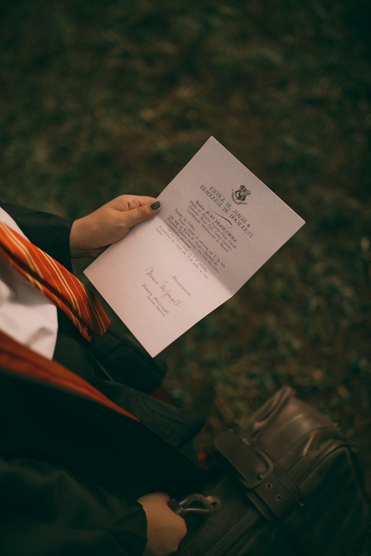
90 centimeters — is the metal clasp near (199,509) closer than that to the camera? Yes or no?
yes

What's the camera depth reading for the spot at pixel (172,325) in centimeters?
50.9

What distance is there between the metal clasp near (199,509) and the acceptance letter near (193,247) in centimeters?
36.5

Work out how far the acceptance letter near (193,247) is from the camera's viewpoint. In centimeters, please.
52.4

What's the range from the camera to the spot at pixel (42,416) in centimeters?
41.4

